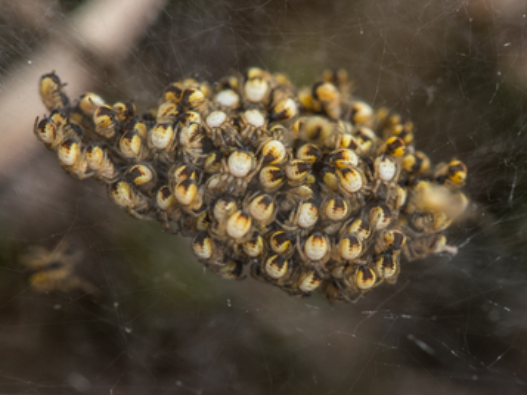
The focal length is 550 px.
What's the span of the spider cluster located at <267, 177> along its longest direction?
=> 1.8 centimeters
How far into the scene is the spider cluster located at <267, 177>, counting from the camera?
[A] 4.6 centimeters
[B] 2.1 centimeters
[C] 9.8 centimeters
[D] 20.9 centimeters
=> B
Looking at this photo, what's the depth of the spider located at <235, 173>?
[A] 3.2 centimeters
[B] 4.8 centimeters
[C] 2.1 centimeters
=> C
